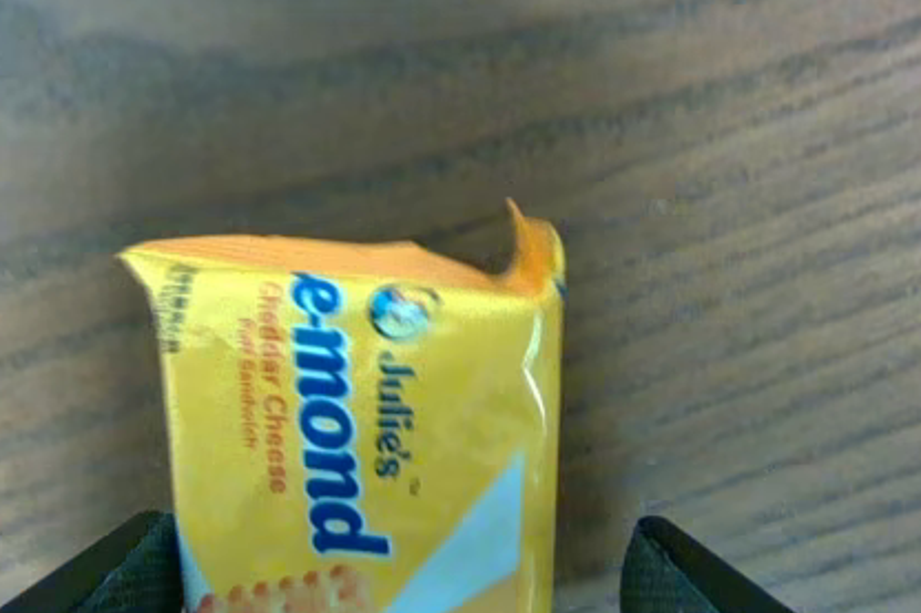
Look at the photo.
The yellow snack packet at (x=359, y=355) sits 3.2 centimeters from the gripper's fingertips.
